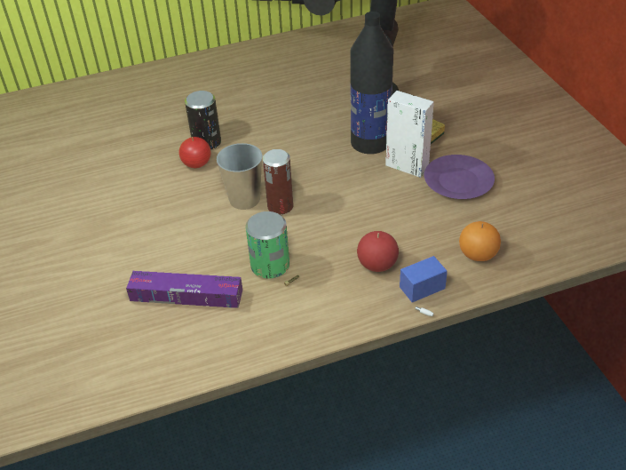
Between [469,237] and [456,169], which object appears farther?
[456,169]

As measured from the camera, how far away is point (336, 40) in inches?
82.13

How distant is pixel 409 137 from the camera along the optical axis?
161.3cm

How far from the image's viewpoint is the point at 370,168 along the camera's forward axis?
1.696 metres

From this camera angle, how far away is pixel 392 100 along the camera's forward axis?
5.180 ft

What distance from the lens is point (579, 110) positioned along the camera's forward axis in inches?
71.56

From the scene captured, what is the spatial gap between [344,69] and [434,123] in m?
0.338

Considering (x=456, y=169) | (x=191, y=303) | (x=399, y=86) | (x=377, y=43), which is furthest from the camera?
(x=399, y=86)

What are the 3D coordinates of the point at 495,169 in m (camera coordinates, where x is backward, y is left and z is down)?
(-1.678, -0.386, -0.139)

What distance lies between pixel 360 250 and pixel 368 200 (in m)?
0.204

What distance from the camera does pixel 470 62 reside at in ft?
6.503

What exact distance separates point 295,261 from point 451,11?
1.030m

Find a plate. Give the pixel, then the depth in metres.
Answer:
(459, 176), 1.659 metres

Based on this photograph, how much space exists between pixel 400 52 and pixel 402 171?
1.578ft

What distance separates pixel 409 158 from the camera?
5.411 feet

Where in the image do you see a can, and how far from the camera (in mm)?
(203,117), 1695 mm

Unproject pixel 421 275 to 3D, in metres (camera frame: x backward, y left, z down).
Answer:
(-1.397, -0.191, 0.072)

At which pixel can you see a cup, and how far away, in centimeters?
(241, 181), 155.0 centimeters

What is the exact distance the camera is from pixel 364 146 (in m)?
1.719

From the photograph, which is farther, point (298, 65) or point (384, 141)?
point (298, 65)
